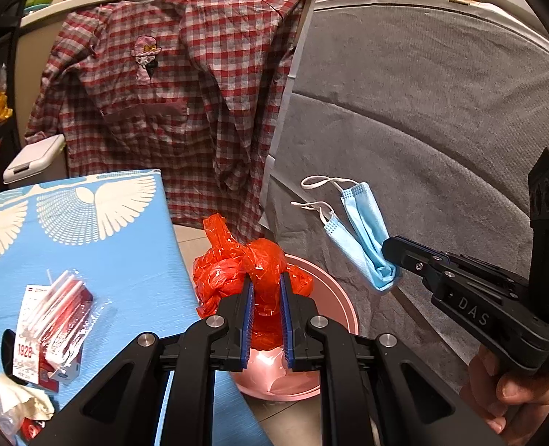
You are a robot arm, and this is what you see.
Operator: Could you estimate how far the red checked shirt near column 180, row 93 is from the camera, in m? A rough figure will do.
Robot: 0.49
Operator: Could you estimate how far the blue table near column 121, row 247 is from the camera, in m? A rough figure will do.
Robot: 0.27
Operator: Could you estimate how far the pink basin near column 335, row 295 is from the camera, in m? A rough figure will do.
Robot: 0.37
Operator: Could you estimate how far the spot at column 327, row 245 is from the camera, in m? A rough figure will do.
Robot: 0.40
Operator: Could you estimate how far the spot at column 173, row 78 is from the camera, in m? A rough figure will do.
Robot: 0.47
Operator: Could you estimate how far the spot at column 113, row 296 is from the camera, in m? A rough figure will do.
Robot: 0.21
